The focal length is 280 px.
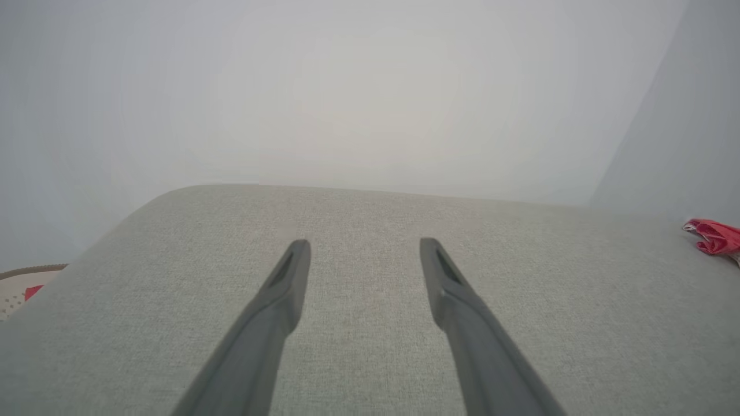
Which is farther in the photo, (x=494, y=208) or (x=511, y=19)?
(x=511, y=19)

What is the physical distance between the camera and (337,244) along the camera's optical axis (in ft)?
1.007

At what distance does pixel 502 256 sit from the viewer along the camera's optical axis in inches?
11.74

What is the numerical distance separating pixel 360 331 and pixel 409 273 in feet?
0.249

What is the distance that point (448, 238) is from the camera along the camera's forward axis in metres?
0.321

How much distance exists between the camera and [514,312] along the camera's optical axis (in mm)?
244

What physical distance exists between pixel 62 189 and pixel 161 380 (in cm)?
77.4

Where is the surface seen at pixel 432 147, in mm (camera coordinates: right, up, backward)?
(150, 123, -672)

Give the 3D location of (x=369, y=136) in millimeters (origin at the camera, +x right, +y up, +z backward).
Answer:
(1, 143, -646)

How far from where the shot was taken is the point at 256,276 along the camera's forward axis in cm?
26.9

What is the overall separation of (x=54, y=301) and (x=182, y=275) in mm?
118

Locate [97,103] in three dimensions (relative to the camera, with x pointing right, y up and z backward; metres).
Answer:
(-0.563, 0.200, -0.563)

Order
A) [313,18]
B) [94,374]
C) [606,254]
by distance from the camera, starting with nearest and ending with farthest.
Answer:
1. [94,374]
2. [606,254]
3. [313,18]

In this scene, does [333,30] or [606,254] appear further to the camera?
[333,30]

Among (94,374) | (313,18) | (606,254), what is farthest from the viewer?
(313,18)

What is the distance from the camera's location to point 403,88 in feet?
1.961

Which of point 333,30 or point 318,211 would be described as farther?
point 333,30

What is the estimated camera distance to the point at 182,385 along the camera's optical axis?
0.189 m

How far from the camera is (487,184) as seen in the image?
2.393 ft

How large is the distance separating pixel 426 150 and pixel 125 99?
2.154ft

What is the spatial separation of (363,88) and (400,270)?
439 mm

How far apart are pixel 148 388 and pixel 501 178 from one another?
0.749m

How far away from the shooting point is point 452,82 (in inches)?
23.53
